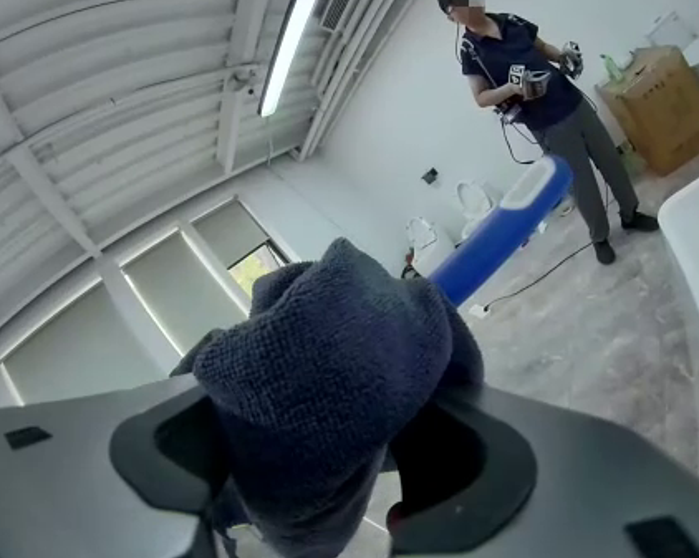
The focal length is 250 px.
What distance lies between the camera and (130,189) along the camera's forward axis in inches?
68.78

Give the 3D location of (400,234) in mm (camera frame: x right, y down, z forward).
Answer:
(758, -652, 3681)

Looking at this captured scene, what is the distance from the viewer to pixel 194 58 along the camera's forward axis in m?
1.213

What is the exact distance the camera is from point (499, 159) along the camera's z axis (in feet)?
7.456

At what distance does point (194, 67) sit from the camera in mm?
1273

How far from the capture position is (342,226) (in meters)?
3.310

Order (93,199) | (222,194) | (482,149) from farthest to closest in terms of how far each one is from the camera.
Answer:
(222,194) > (482,149) > (93,199)

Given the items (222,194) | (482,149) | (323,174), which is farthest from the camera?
(323,174)

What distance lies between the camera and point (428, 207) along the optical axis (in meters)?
3.134

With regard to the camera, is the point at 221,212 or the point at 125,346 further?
the point at 221,212

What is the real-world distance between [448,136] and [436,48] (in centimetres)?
93.0

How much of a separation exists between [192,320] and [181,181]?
1524 mm

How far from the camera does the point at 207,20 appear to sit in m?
1.010

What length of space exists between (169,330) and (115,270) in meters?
0.862

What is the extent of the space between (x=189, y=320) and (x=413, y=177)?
3078 millimetres

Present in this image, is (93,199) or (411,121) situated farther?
(411,121)

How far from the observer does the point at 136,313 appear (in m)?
1.997

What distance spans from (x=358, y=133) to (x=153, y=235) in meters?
2.822

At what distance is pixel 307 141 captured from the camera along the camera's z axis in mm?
3049

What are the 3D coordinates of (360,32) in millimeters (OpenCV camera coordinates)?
(176, -2336, 1741)

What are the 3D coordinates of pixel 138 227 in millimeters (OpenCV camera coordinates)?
(-2278, -501, 2125)

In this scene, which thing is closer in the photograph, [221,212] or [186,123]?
[186,123]

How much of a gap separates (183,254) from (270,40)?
92.22 inches
